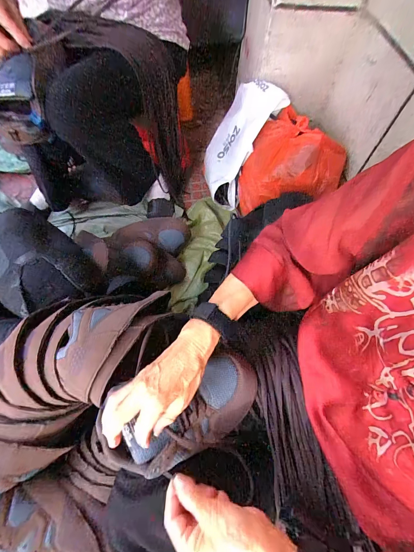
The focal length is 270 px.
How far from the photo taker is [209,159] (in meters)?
0.922

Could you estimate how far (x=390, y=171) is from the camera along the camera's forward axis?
0.231m

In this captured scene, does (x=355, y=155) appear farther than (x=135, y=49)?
Yes

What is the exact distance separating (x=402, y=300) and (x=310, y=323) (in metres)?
0.135

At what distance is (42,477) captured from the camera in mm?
373

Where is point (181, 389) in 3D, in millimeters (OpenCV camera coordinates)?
(-28, 123, 295)

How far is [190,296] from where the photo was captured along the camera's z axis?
2.578 ft

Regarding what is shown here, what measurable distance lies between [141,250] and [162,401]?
0.506 m

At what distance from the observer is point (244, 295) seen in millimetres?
337

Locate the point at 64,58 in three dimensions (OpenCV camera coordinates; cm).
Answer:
(-32.4, -49.1, 61.8)

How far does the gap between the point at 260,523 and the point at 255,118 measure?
823 mm

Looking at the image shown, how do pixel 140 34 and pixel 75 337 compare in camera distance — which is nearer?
pixel 75 337

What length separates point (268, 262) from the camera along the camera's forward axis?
36.0cm

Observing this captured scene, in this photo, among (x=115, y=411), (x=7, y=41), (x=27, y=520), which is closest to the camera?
(x=115, y=411)

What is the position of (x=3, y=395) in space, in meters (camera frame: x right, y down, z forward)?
(-0.284, 0.167, 0.375)

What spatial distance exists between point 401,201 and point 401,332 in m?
0.111

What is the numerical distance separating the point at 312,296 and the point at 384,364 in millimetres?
143

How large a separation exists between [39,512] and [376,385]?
445mm

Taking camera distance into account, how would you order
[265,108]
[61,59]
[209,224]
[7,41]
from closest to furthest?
[7,41], [61,59], [265,108], [209,224]

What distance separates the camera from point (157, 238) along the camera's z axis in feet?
2.491

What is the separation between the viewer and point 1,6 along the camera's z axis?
473mm

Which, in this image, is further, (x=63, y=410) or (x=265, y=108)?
(x=265, y=108)

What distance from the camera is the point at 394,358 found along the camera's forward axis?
235 millimetres
